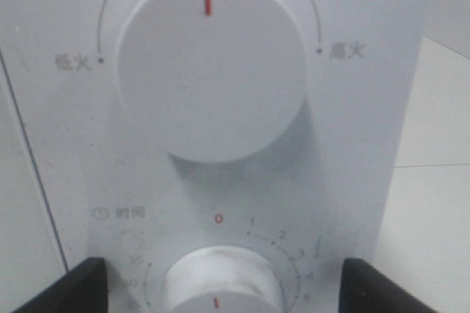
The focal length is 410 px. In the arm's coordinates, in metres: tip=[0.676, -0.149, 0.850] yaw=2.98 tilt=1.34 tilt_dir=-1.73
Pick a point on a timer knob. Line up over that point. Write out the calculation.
Timer knob: at (223, 303)
Going straight down, the gripper lands at: (224, 285)
Offset right in the image ≈ -0.001 m
Offset up in the image ≈ -0.009 m
Image right, in the arm's axes = (cos(yaw), sin(yaw)) = (cos(2.98), sin(2.98)) = (-0.987, 0.161)
Image up, in the arm's axes = (-sin(yaw), cos(yaw)) = (-0.161, -0.987)
Move = offset right × image right + offset up × image up = -0.001 × (-0.987, 0.161) + (-0.009) × (-0.161, -0.987) = (0.002, 0.009) m
New position = tip + move = (0.676, -0.149) + (0.002, 0.009) = (0.678, -0.140) m
Distance to move = √(0.002² + 0.009²) = 0.009 m
Lined up before moving (within 0.02 m)? 0.009 < 0.02, so yes
